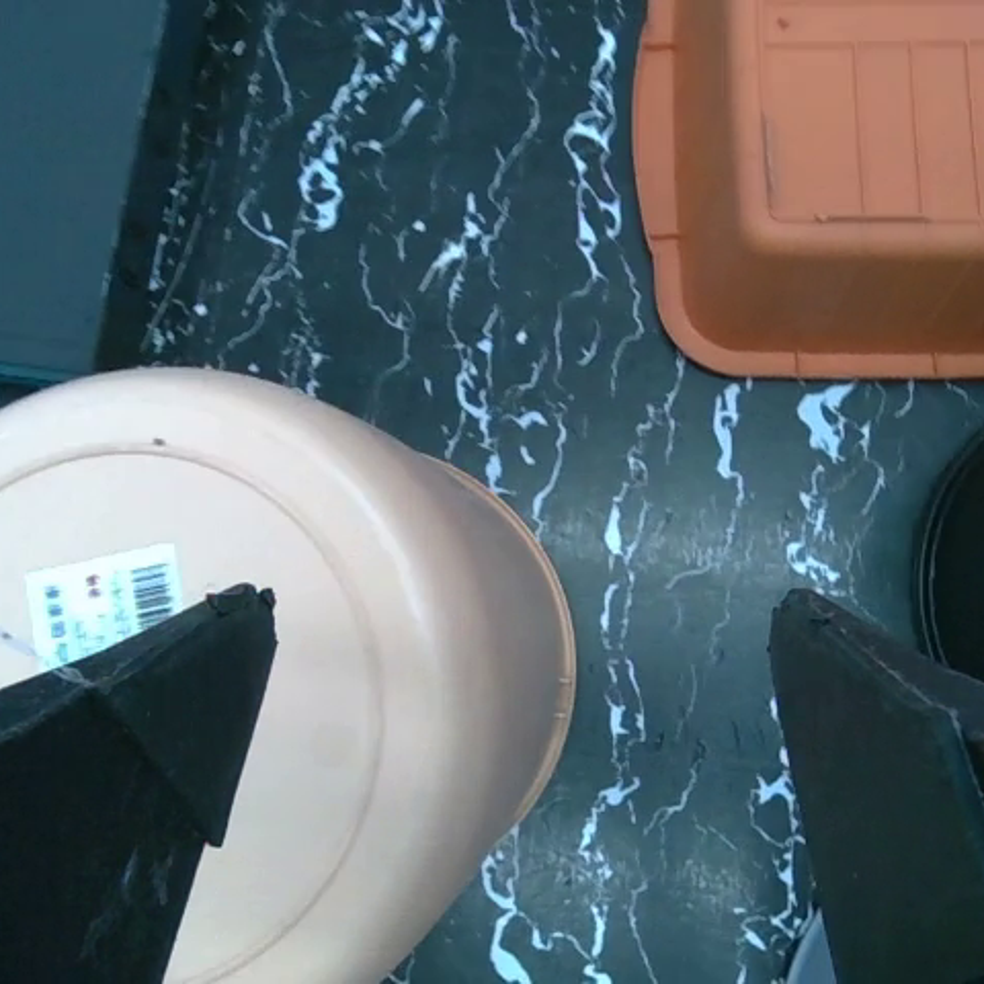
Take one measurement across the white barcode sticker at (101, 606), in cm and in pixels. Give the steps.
Actual span: about 4.3 cm
Edges: (31, 622), (179, 589)
Span in pixels = sqrt((179 - 31)^2 + (622 - 589)^2) = 152 px
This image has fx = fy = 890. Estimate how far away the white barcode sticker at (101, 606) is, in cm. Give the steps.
Distance = focal length * actual span / span in pixels = 890 * 4.3 / 152 = 25.2 cm
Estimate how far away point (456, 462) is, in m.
0.498
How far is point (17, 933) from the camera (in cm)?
7.9
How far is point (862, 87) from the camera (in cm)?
40.3
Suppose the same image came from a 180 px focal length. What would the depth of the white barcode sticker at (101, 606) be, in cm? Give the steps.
Distance = focal length * actual span / span in pixels = 180 * 4.3 / 152 = 5.1 cm
